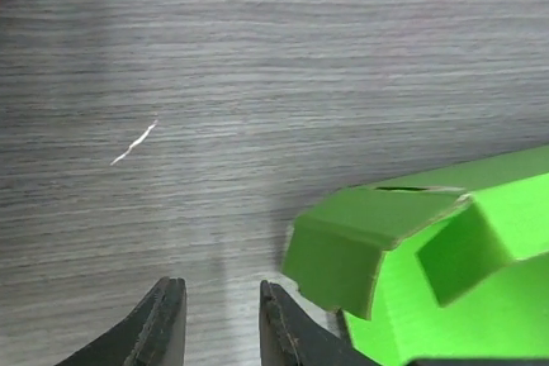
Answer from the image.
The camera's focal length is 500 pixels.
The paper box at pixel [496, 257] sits 7.9 cm from the gripper's fingertips.
